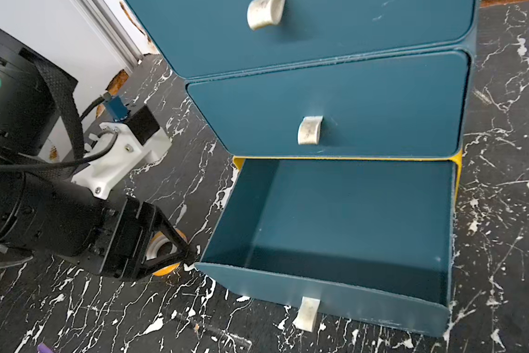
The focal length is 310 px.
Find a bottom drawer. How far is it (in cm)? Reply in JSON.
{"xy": [332, 231], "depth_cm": 29.6}
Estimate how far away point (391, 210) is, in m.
0.286
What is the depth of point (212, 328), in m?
0.291
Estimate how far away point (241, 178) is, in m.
0.295
